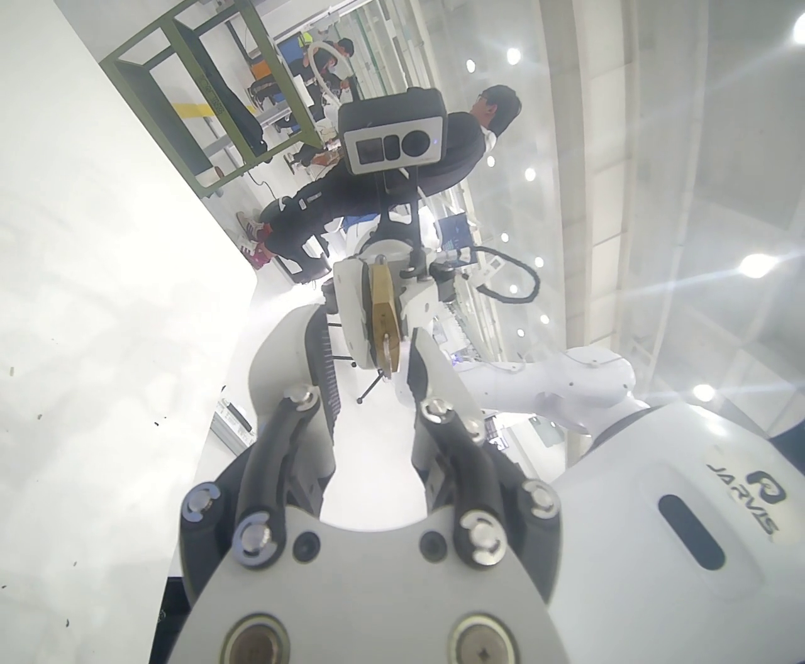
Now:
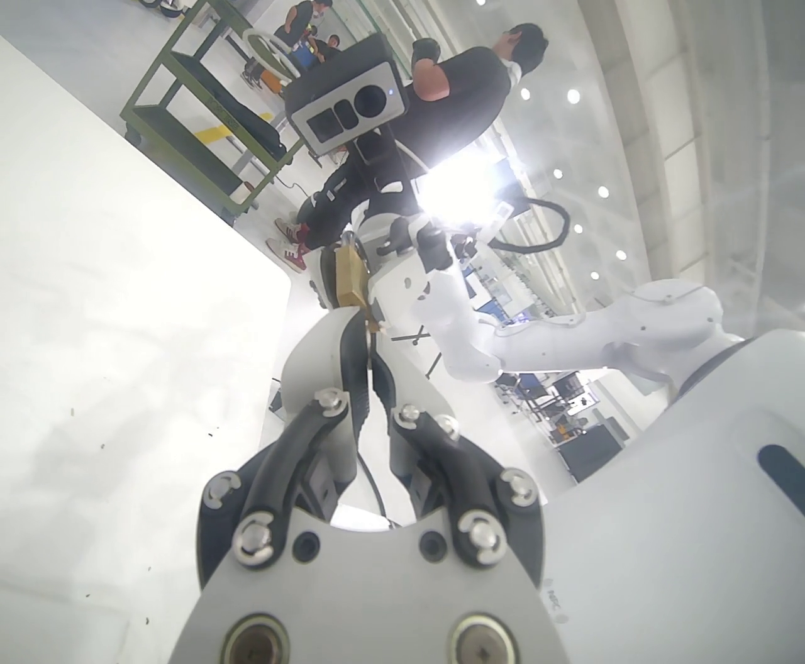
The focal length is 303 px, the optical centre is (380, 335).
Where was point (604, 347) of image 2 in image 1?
[536, 395]
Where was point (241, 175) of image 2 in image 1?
[211, 159]
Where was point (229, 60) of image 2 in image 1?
[225, 44]
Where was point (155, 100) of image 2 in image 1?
[140, 60]
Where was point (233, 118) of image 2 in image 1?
[219, 101]
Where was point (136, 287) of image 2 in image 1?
[102, 248]
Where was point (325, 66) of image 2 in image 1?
[385, 100]
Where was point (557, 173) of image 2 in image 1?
[504, 237]
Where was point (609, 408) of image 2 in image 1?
[515, 454]
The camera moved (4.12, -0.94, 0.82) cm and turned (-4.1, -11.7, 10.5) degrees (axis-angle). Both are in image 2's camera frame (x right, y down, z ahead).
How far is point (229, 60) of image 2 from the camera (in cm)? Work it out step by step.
In image 1: (225, 44)
Lens distortion: too large to triangulate
Depth ≈ 323.6 cm
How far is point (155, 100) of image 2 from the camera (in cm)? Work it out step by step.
In image 1: (140, 60)
Lens distortion: too large to triangulate
Depth ≈ 162.9 cm
